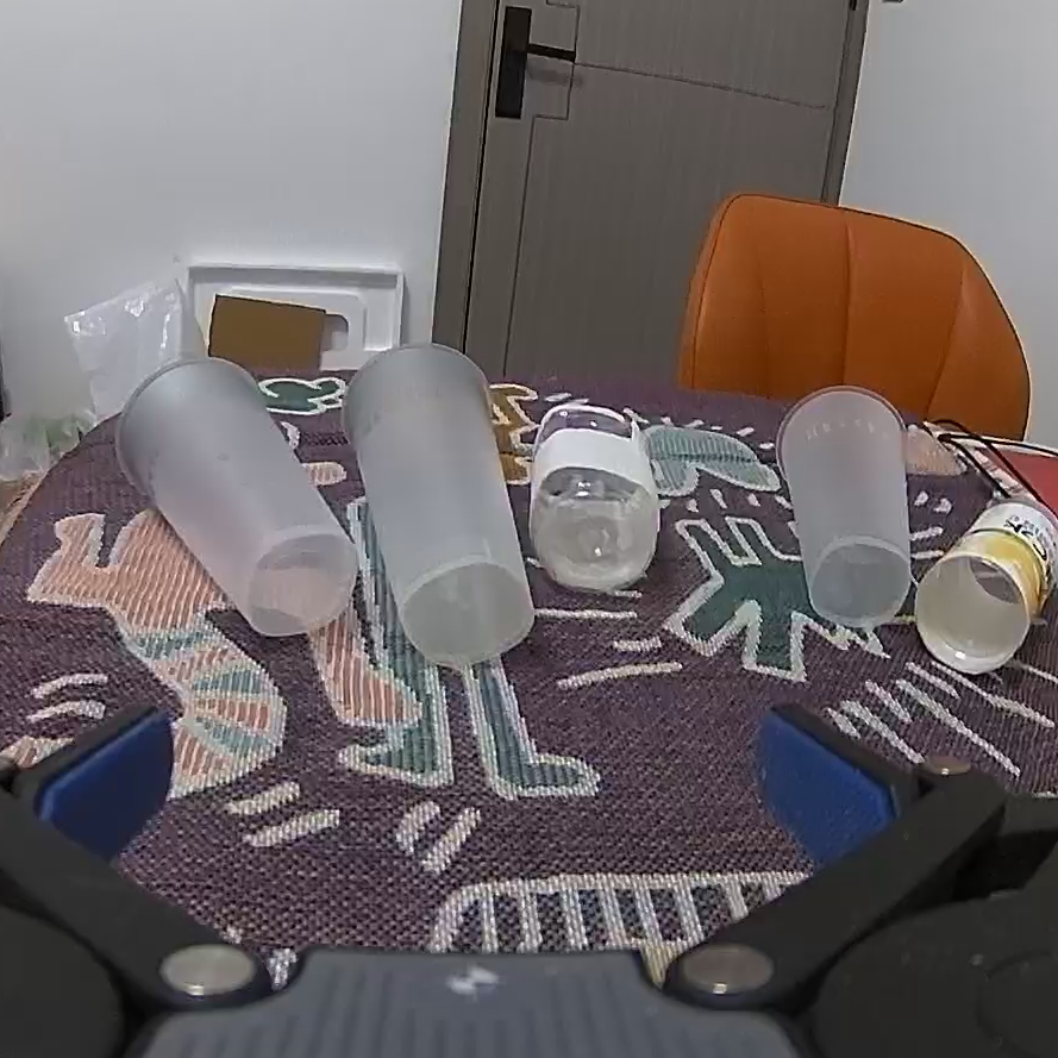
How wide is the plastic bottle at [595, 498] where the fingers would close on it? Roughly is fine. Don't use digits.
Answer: six centimetres
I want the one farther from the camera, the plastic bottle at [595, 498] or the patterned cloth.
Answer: the plastic bottle
